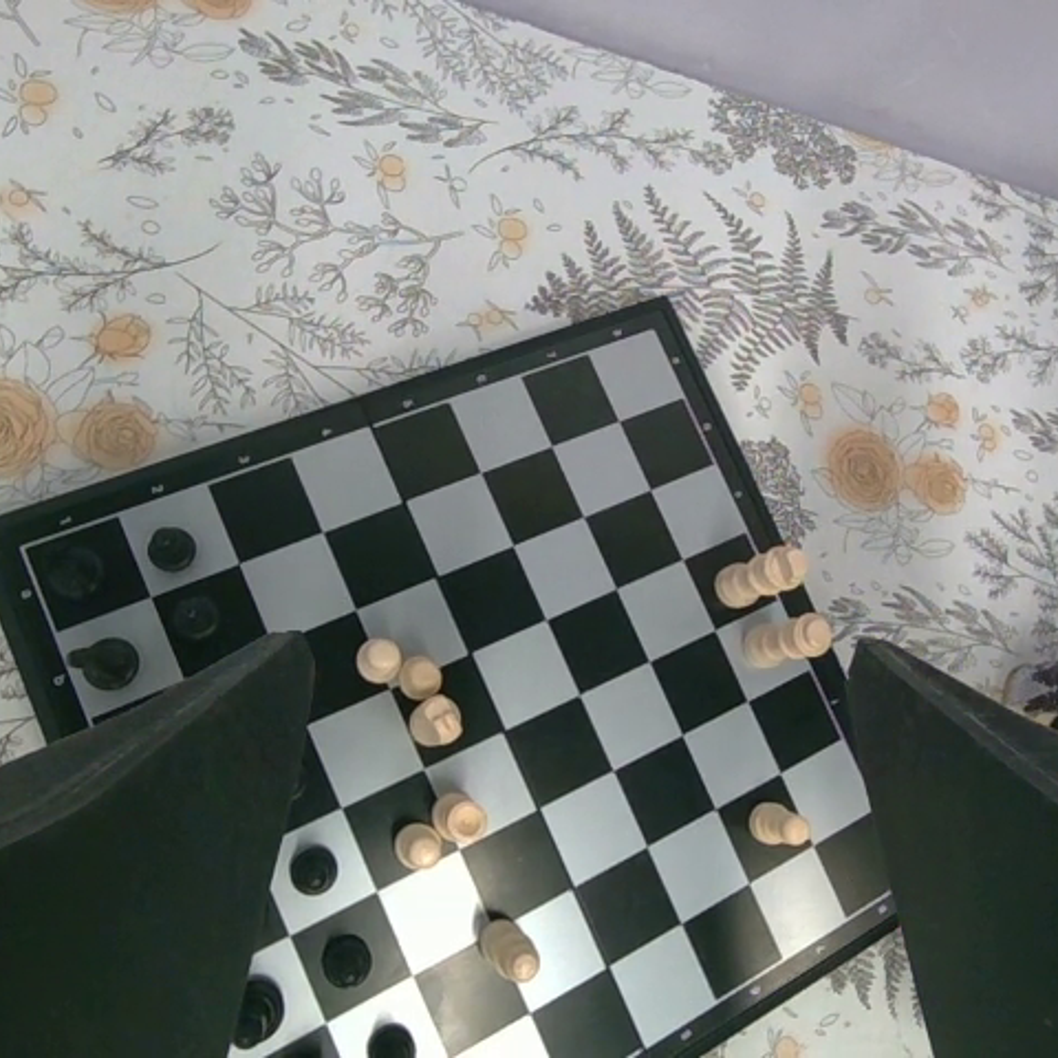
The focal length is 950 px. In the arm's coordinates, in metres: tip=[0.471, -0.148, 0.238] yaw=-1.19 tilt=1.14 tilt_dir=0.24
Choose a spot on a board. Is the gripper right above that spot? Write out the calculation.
Board: at (499, 516)
Going straight down, the gripper lands at: (433, 719)
Gap right in the picture: about 0.026 m
Gap up in the picture: about 0.080 m
Picture right, in the arm's axes = (cos(yaw), sin(yaw)) = (cos(-1.19), sin(-1.19)) = (0.372, -0.928)
Picture up, in the arm's axes = (-sin(yaw), cos(yaw)) = (0.928, 0.372)
Move = gap right * picture right + gap up * picture up = 0.026 * (0.372, -0.928) + 0.080 * (0.928, 0.372) = (0.084, 0.006) m
Target = tip + move = (0.471, -0.148) + (0.084, 0.006) = (0.555, -0.142) m
Length of the move = sqrt(0.084^2 + 0.006^2) = 0.084 m
Lined up (within 0.02 m)? 0.084 >= 0.02, so no
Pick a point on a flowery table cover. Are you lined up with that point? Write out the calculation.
Flowery table cover: at (69, 232)
Going straight down, the gripper lands at: (433, 719)
Gap right in the picture: about -0.143 m
Gap up in the picture: about 0.184 m
Picture right, in the arm's axes = (cos(yaw), sin(yaw)) = (cos(-1.19), sin(-1.19)) = (0.372, -0.928)
Picture up, in the arm's axes = (-sin(yaw), cos(yaw)) = (0.928, 0.372)
Move = gap right * picture right + gap up * picture up = -0.143 * (0.372, -0.928) + 0.184 * (0.928, 0.372) = (0.118, 0.201) m
Target = tip + move = (0.471, -0.148) + (0.118, 0.201) = (0.589, 0.053) m
Length of the move = sqrt(0.118^2 + 0.201^2) = 0.233 m
Lined up (within 0.02 m)? 0.233 >= 0.02, so no
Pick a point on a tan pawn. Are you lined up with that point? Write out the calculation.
Tan pawn: at (505, 946)
Going straight down, the gripper lands at: (433, 719)
Gap right in the picture: about 0.028 m
Gap up in the picture: about -0.075 m
Picture right, in the arm's axes = (cos(yaw), sin(yaw)) = (cos(-1.19), sin(-1.19)) = (0.372, -0.928)
Picture up, in the arm's axes = (-sin(yaw), cos(yaw)) = (0.928, 0.372)
Move = gap right * picture right + gap up * picture up = 0.028 * (0.372, -0.928) + (-0.075) * (0.928, 0.372) = (-0.059, -0.054) m
Target = tip + move = (0.471, -0.148) + (-0.059, -0.054) = (0.412, -0.202) m
Length of the move = sqrt((-0.059)^2 + (-0.054)^2) = 0.080 m
Lined up (within 0.02 m)? 0.080 >= 0.02, so no
